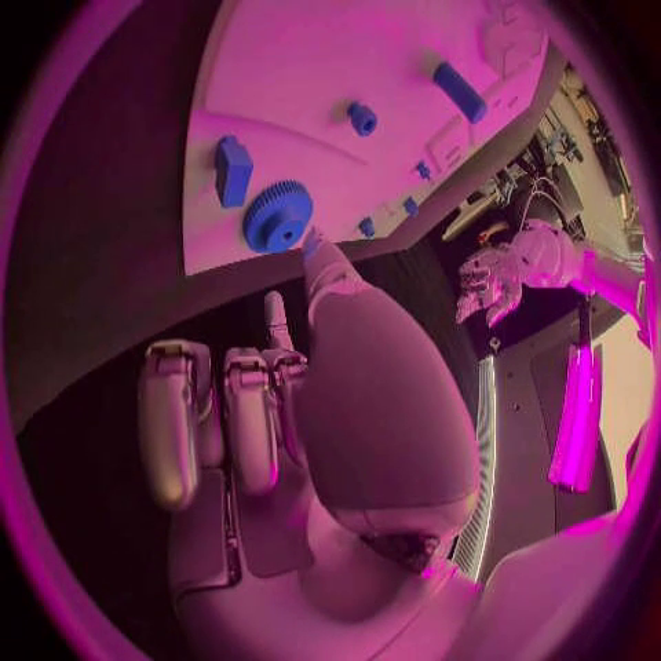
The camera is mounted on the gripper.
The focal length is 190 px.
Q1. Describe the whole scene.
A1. A robot hand with several jointed fingers reaches toward a pale board holding a number of blue parts, including a toothed wheel and a rod. Another robotic hand is visible on the right, with cluttered equipment behind it. The view is round and has a strong pink and magenta tint.

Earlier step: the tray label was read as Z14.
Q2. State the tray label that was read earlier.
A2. Z14

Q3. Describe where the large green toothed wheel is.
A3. The large toothed wheel is blue, not green; it's on the board, near the robot's fingertip.

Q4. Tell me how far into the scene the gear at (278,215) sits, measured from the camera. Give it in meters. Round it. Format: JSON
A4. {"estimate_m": 0.13}

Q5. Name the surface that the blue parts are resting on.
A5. A pale, pink-tinted board

